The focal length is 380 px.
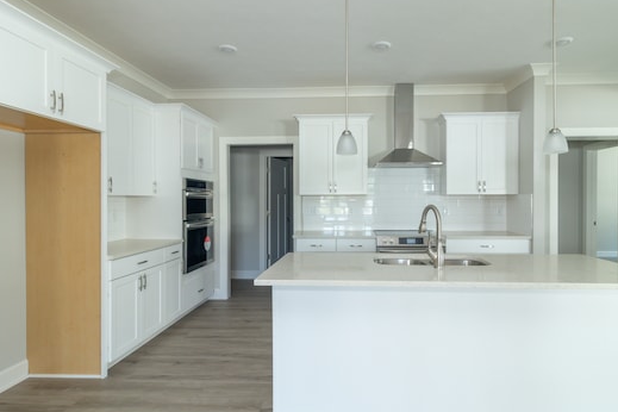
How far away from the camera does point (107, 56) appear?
3.76m

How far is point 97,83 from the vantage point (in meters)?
2.90

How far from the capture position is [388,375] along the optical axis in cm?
219

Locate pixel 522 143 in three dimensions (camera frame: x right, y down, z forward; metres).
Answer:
(2.45, -0.72, 4.23)

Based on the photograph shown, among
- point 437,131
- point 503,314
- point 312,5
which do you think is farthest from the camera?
point 437,131

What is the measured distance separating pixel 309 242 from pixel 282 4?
8.25ft

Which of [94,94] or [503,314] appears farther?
[94,94]

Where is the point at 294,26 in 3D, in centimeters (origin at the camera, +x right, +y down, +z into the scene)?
(-11, -146, 311)

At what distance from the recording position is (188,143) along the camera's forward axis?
14.0 ft

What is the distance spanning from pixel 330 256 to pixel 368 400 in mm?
915

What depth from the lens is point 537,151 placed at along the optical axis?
3.93 metres

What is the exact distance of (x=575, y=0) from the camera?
8.47 ft

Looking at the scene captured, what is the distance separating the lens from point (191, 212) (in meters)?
4.29

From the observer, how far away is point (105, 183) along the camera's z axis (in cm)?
296

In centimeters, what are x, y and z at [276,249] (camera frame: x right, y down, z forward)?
(-52, 72, 643)

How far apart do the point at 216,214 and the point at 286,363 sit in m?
3.11

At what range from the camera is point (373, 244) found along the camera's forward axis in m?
4.33

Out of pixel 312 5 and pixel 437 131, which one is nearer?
pixel 312 5

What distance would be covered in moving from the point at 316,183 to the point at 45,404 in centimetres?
308

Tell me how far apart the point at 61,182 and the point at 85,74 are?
32.0 inches

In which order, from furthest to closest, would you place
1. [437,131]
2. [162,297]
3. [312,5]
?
1. [437,131]
2. [162,297]
3. [312,5]

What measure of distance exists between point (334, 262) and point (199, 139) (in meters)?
2.80

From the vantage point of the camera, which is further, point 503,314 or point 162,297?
point 162,297
